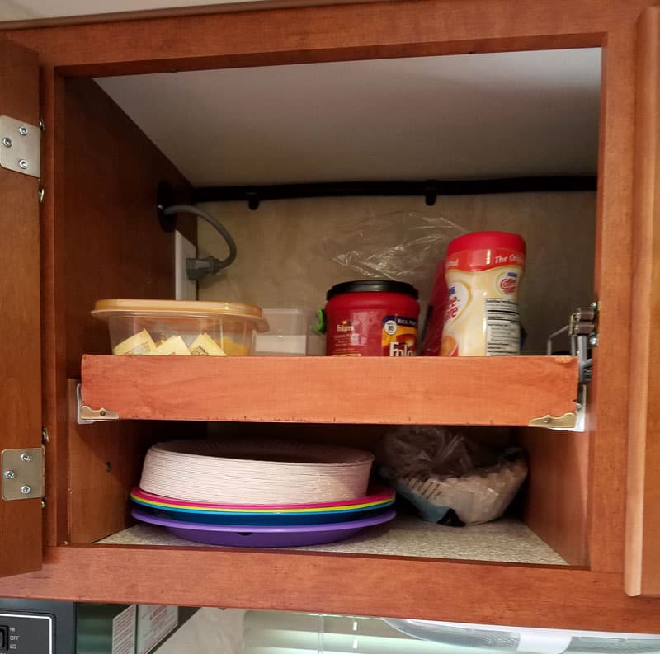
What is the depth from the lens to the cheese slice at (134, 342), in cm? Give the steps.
Edge pixels: (112, 348), (156, 348)
True span parallel to the image plane ≈ 5.0 cm
Span in pixels = 156 − 112 = 44 px
Focal length ≈ 540 px
Depth = focal length × true span ÷ span in pixels = 540 × 5.0 ÷ 44 = 61.4 cm
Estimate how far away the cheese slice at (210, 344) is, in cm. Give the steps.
Edge pixels: (190, 353), (226, 353)
True span parallel to the image plane ≈ 4.0 cm
Span in pixels = 226 − 190 = 36 px
Depth = focal length × true span ÷ span in pixels = 540 × 4.0 ÷ 36 = 60.0 cm
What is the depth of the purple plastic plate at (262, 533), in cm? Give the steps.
Edge pixels: (132, 516), (392, 520)
True span parallel to the image plane ≈ 29.2 cm
Span in pixels = √((392 − 132)² + (520 − 516)²) = 260 px
Depth = focal length × true span ÷ span in pixels = 540 × 29.2 ÷ 260 = 60.6 cm
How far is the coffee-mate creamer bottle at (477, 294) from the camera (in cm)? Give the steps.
Edge pixels: (485, 231), (479, 356)
True span parallel to the image plane ≈ 14.8 cm
Span in pixels = √((485 − 479)² + (356 − 231)²) = 125 px
Depth = focal length × true span ÷ span in pixels = 540 × 14.8 ÷ 125 = 63.9 cm
